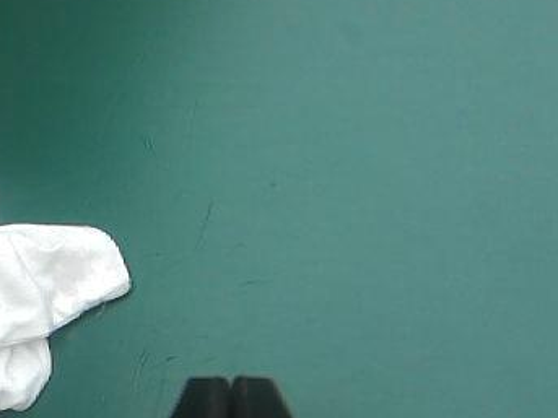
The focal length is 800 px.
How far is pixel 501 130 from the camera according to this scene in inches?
17.29

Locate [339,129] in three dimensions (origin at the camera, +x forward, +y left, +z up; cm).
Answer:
(44.2, -3.2, 4.3)

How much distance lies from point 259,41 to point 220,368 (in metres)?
0.19

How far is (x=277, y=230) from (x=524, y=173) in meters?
0.13

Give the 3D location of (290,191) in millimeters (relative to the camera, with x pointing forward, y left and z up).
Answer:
(430, -6, 10)

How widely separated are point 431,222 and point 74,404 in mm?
205

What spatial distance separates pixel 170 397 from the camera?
39.5 cm

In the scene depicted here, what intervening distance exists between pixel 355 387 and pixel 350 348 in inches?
0.75

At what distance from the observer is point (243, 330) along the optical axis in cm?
40.6

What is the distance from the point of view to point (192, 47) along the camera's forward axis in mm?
461

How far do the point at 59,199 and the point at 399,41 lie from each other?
20.8 cm

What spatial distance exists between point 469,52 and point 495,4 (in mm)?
34

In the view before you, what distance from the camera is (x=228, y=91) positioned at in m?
0.45

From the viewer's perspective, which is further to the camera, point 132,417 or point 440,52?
point 440,52

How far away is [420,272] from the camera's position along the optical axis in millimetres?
414

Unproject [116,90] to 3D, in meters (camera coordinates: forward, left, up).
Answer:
(0.453, 0.093, 0.068)

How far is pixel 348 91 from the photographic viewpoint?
449 mm

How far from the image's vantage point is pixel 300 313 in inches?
16.06

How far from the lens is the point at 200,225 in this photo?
42.5 centimetres
